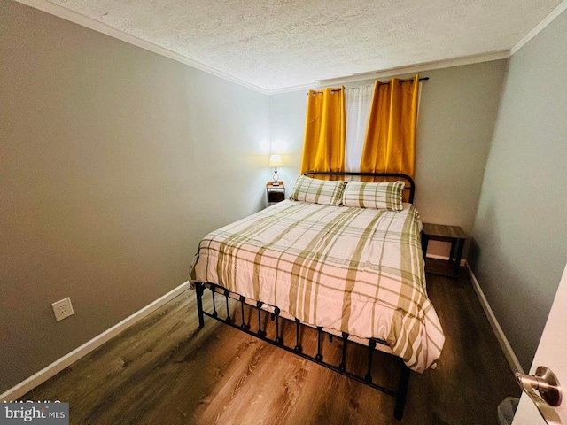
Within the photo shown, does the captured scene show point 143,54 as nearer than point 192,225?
Yes

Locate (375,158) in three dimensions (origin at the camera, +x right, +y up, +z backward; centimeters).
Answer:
(120, 71, -299)

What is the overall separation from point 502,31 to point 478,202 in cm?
162

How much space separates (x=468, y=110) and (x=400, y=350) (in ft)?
8.79

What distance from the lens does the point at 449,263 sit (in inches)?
110

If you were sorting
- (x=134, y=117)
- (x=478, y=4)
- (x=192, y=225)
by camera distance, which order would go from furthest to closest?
(x=192, y=225)
(x=134, y=117)
(x=478, y=4)

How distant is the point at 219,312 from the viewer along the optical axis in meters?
2.07

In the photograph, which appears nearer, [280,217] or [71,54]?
[71,54]

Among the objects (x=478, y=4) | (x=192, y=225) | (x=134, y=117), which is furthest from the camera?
(x=192, y=225)

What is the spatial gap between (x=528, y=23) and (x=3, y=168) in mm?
3513

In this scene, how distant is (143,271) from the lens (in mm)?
2014

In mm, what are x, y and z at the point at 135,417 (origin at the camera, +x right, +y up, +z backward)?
(-823, -1137, -1265)

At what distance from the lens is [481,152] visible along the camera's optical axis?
8.25 feet

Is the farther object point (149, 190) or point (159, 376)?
point (149, 190)

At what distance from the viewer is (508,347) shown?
158 cm

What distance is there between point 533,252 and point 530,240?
0.33ft

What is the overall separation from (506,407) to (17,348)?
260cm

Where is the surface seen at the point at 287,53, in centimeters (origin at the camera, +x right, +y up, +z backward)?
(4, 150, -216)

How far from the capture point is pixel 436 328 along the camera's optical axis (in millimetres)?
1100

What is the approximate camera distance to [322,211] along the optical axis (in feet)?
8.30

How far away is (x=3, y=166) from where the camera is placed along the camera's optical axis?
123cm

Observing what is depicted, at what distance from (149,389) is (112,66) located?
2.20 metres

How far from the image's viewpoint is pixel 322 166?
3.29 m
